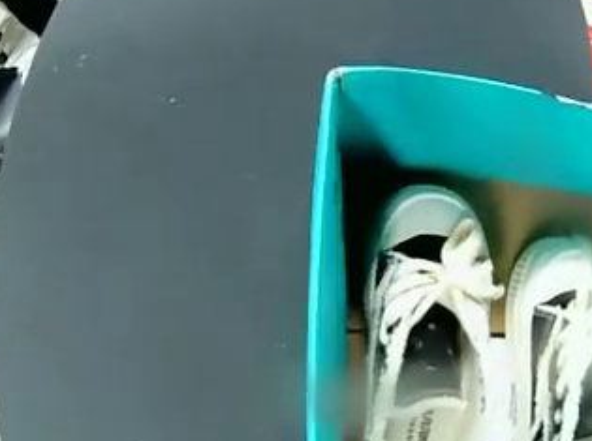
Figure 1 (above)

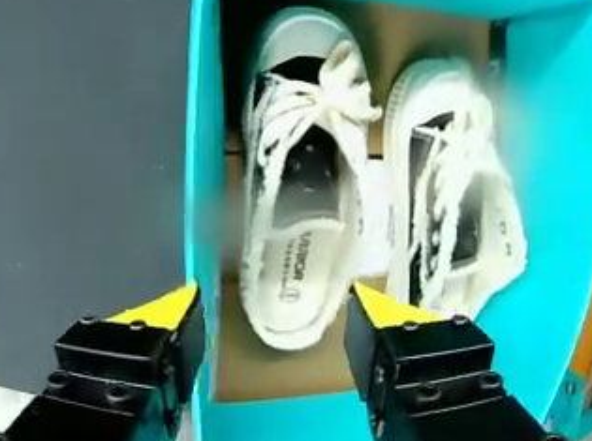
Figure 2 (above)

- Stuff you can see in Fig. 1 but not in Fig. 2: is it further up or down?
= up
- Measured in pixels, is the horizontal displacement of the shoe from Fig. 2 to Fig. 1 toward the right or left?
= right
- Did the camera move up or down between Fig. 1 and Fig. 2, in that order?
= down
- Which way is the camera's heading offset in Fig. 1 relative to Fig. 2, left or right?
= left
